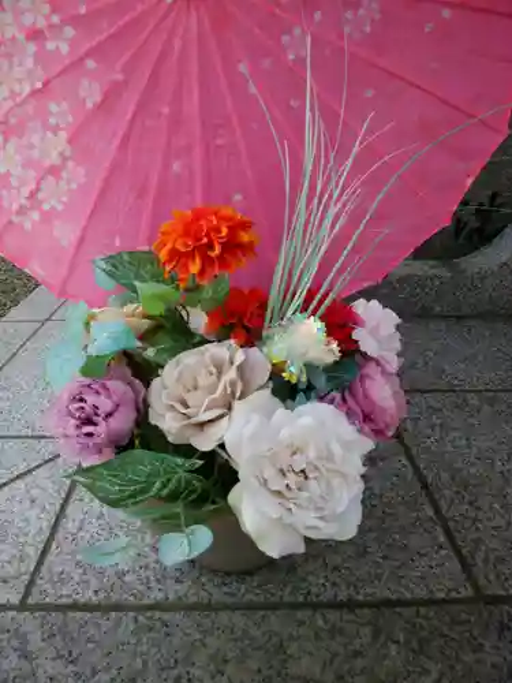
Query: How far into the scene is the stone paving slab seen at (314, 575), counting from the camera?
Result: approx. 93.0 centimetres
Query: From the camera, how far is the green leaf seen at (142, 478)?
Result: approx. 80.3 centimetres
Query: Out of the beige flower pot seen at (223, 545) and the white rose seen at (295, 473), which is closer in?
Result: the white rose
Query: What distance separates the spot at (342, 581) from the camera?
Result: approx. 92.2 centimetres
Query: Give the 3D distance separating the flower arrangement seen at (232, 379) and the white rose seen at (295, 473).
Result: approx. 9.5 centimetres
